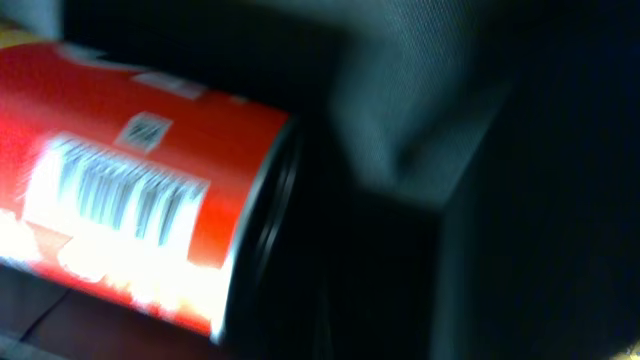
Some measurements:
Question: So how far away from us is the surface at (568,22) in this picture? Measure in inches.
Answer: 3 inches.

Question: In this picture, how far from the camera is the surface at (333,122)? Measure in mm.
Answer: 118 millimeters.

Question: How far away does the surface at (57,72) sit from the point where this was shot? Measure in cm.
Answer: 8 centimeters.

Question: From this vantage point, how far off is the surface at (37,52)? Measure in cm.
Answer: 8 centimeters.

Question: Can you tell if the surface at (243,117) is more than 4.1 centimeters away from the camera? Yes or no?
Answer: Yes.

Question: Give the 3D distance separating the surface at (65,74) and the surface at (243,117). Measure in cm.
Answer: 5 centimeters.

